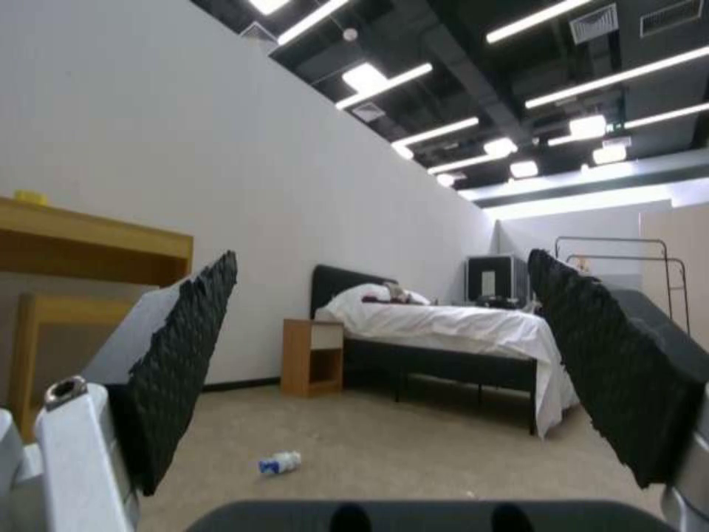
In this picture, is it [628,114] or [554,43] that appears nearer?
[554,43]

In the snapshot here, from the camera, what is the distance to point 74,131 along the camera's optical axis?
201.8 cm

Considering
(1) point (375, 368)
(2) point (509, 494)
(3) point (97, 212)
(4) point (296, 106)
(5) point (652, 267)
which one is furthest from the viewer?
(5) point (652, 267)

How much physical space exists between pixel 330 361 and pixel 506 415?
130.3 centimetres

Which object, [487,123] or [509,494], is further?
[487,123]

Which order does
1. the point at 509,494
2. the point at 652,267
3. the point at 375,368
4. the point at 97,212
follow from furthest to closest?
the point at 652,267 > the point at 375,368 > the point at 97,212 > the point at 509,494

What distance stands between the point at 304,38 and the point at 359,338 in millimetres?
4165

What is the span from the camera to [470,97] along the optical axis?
254.82 inches

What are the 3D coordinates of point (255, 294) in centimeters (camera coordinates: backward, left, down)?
(-285.0, 80.0, 18.4)

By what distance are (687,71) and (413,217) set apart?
14.985ft

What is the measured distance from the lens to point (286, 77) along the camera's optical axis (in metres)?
3.212

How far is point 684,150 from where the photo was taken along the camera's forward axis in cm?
699.8

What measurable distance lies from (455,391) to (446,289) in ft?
7.414

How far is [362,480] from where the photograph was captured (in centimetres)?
136.4

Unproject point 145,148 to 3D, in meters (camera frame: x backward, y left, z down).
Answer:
(-2.298, 1.350, -0.550)

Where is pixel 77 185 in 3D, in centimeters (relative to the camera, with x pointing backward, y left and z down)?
(-201.5, 157.4, -32.9)

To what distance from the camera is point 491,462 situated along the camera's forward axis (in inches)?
63.20

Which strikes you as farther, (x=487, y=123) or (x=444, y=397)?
(x=487, y=123)

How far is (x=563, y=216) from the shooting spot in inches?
251.99

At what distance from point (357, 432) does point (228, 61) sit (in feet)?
7.455

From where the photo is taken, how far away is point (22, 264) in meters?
1.776

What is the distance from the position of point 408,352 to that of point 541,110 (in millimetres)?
5653

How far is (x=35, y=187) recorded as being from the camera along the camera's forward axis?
1880mm
